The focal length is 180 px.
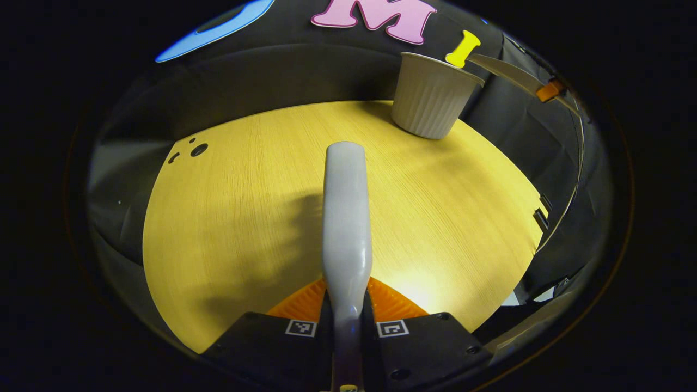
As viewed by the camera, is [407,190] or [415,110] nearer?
[407,190]

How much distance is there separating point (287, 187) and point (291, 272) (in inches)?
6.05

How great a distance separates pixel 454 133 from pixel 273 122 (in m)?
0.60

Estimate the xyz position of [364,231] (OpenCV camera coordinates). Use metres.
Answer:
(0.011, 0.025, 0.115)

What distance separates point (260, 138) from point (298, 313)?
405mm

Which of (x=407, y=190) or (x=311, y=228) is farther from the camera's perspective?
(x=407, y=190)

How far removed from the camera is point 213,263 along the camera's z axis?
175 millimetres

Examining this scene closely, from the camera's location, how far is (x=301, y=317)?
78 mm

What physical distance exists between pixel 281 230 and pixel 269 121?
0.36 metres

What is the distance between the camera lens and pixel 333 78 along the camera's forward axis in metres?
0.39

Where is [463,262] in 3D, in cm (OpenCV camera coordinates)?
(19.1, 12.0, 22.4)

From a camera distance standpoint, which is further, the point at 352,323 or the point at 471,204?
the point at 471,204

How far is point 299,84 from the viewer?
14.61 inches

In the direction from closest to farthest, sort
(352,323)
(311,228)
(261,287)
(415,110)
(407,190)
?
(352,323) → (261,287) → (311,228) → (407,190) → (415,110)

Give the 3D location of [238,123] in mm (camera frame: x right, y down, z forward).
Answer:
(-315, -247, 388)

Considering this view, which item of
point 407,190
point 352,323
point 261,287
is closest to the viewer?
point 352,323

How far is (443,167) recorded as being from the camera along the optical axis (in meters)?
0.36

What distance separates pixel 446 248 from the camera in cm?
23.8

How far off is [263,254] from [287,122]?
37.7cm

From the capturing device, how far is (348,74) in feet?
1.28

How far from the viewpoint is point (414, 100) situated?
362 millimetres

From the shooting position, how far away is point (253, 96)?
34.2 cm

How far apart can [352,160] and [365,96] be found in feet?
1.76
